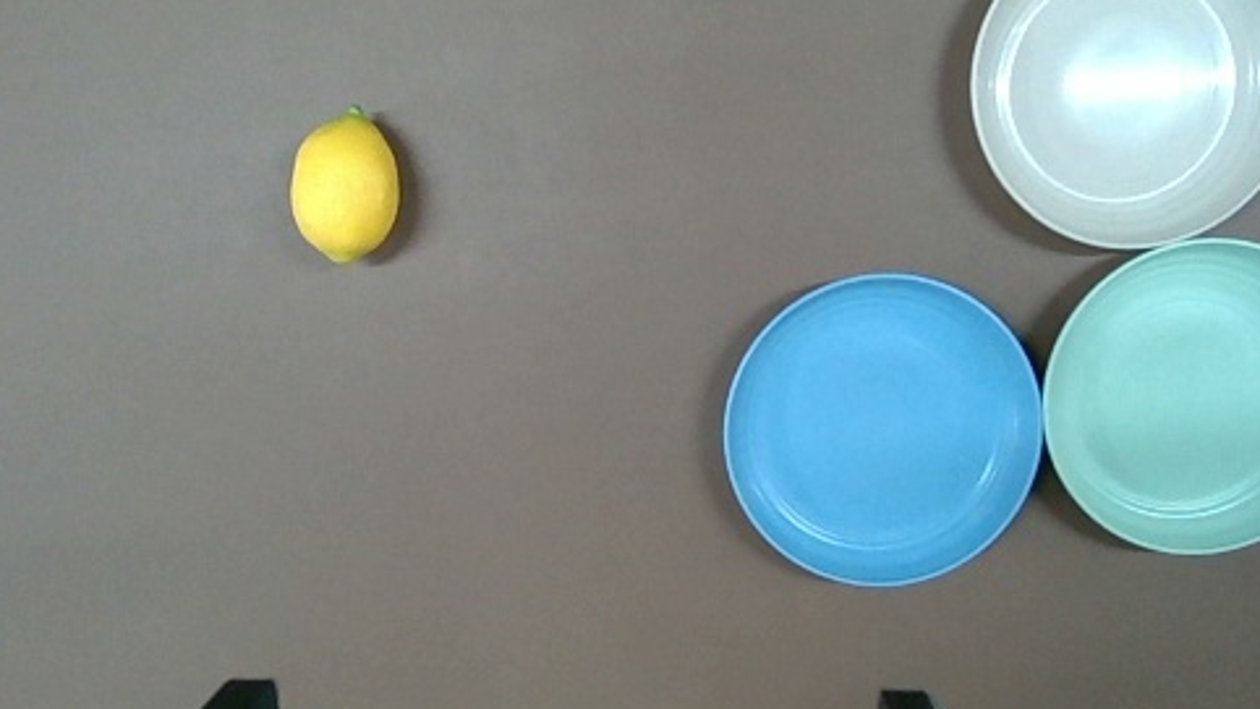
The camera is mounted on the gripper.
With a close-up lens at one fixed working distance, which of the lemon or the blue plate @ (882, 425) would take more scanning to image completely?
The blue plate
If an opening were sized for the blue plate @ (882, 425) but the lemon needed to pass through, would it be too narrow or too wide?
Too wide
